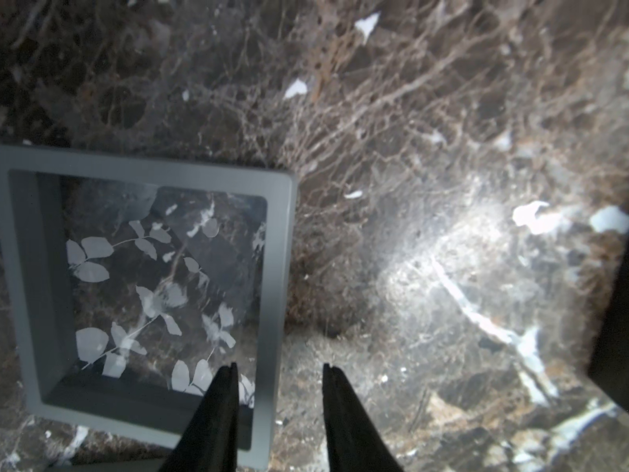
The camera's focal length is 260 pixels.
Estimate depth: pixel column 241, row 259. Around 4.2 in.
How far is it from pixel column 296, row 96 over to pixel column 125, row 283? Around 4.1 in.
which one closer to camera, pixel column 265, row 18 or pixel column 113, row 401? Pixel column 265, row 18.
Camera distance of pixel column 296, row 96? Around 3.6 in.
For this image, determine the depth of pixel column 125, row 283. Around 4.4 in.
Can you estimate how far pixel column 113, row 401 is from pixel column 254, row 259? Around 3.6 in.
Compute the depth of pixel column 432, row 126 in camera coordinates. Around 3.6 in.
